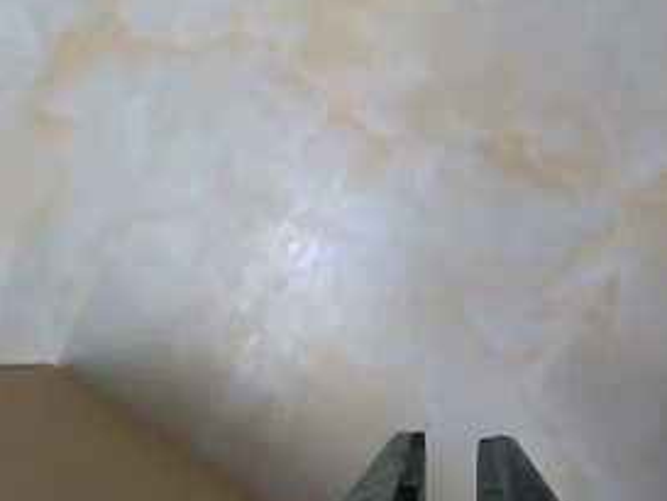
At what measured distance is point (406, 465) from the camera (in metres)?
0.12

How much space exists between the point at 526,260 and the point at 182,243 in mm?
83

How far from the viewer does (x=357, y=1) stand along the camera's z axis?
0.705ft

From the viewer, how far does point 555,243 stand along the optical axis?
0.19 m

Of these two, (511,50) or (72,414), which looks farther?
(72,414)

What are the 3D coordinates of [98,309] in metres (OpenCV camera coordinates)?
(-0.056, 0.015, 0.242)

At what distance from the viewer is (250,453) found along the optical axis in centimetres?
22.1

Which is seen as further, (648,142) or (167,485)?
(167,485)

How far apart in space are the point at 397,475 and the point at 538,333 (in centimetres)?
8.3

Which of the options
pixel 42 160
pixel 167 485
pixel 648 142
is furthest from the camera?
pixel 42 160

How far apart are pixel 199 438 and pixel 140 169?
6.5cm

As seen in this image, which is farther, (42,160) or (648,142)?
(42,160)

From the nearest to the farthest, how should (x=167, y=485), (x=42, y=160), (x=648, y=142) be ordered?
(x=648, y=142), (x=167, y=485), (x=42, y=160)

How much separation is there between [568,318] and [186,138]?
100 millimetres

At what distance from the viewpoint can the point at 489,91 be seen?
200 millimetres

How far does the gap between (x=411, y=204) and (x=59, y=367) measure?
0.326ft

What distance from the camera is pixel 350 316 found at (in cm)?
21.2

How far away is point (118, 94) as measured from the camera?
242 mm

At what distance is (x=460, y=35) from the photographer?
20.4 cm

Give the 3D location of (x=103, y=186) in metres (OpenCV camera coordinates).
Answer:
(-0.055, -0.015, 0.243)

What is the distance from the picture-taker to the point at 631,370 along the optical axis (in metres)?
0.18

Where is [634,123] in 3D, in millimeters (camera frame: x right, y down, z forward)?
(60, -25, 186)
